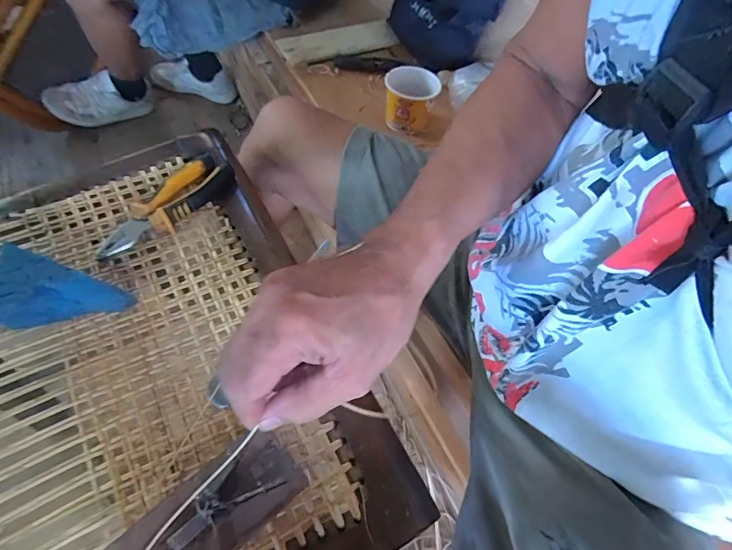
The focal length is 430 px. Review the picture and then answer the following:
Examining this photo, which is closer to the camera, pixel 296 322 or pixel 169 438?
pixel 296 322

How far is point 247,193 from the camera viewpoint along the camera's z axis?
493 millimetres

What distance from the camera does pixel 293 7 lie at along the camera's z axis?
0.908 meters

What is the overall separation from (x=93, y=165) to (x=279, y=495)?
1122 millimetres

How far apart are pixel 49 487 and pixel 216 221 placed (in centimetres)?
26.7

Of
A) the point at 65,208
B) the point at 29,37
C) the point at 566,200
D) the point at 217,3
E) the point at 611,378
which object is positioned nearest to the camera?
the point at 566,200

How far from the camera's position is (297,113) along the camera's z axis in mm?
555

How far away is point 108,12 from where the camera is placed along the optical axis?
2.703 feet

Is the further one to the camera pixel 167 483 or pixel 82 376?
pixel 82 376

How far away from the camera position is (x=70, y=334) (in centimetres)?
38.0

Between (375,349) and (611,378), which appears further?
(611,378)

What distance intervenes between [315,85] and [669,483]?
80.6 cm

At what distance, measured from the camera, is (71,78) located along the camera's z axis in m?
1.053

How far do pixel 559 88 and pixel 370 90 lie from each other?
572mm

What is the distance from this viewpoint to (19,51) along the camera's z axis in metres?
0.938

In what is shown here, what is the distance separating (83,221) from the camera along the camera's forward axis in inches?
17.64

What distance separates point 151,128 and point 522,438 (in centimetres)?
120.4

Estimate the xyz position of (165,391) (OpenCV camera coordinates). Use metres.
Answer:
(-0.167, 0.097, 0.357)

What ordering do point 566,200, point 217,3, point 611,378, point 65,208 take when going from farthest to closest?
point 217,3 → point 65,208 → point 611,378 → point 566,200

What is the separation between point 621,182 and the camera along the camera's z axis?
221 mm

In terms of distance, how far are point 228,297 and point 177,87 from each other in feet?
3.611

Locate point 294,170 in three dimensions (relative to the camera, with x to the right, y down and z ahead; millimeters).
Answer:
(-93, -136, 558)

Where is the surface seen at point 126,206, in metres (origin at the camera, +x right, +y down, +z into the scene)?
(-0.257, -0.073, 0.460)
